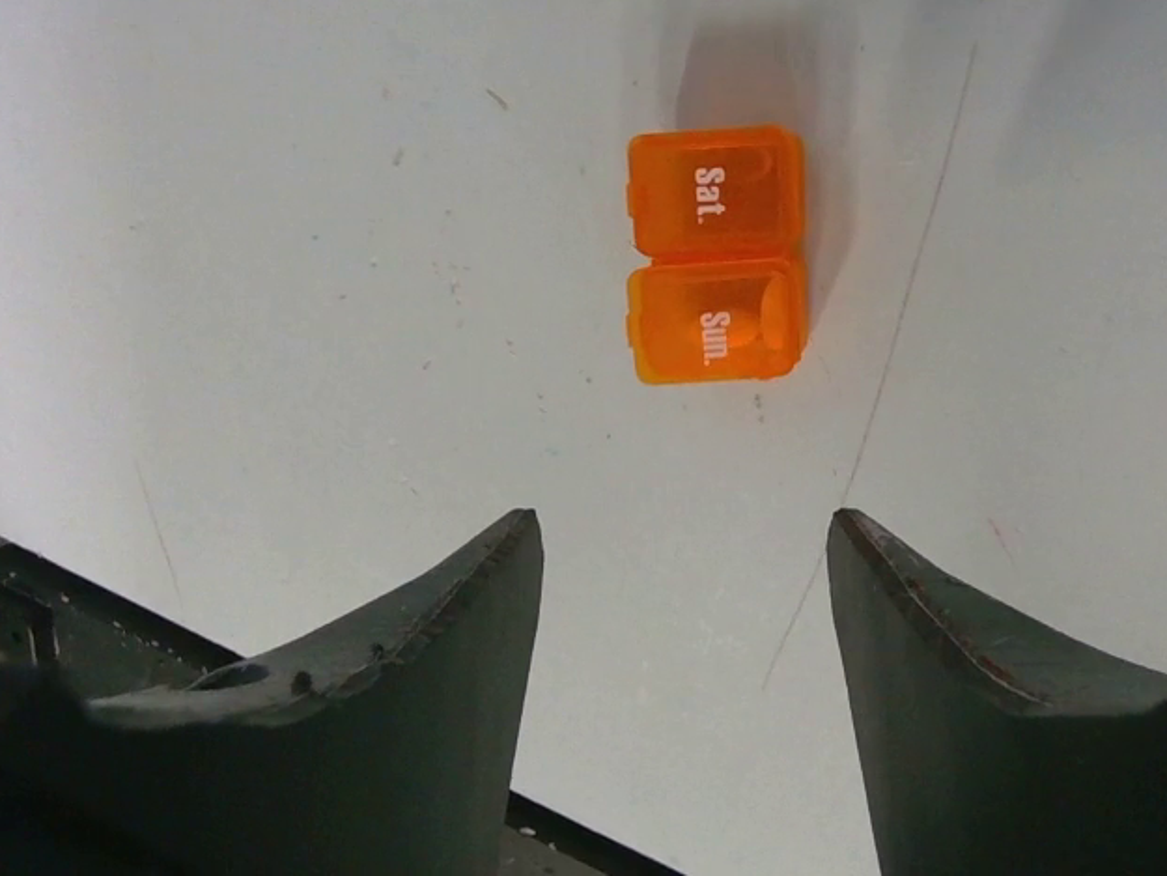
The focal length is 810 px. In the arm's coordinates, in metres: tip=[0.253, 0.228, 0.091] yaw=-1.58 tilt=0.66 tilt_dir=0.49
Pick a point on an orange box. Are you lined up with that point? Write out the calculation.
Orange box: at (717, 301)
Where the gripper would land if lowered vertically: (788, 407)
Error right in the image: about -0.011 m
Error up in the image: about 0.033 m
Image right, in the arm's axes = (cos(yaw), sin(yaw)) = (cos(-1.58), sin(-1.58)) = (-0.009, -1.000)
Image up, in the arm's axes = (-sin(yaw), cos(yaw)) = (1.000, -0.009)
Move = error right * image right + error up * image up = -0.011 * (-0.009, -1.000) + 0.033 * (1.000, -0.009) = (0.033, 0.011) m
New position = tip + move = (0.253, 0.228) + (0.033, 0.011) = (0.286, 0.239) m
Length of the move = sqrt(0.033^2 + 0.011^2) = 0.035 m
Lined up (within 0.02 m)? 0.035 >= 0.02, so no
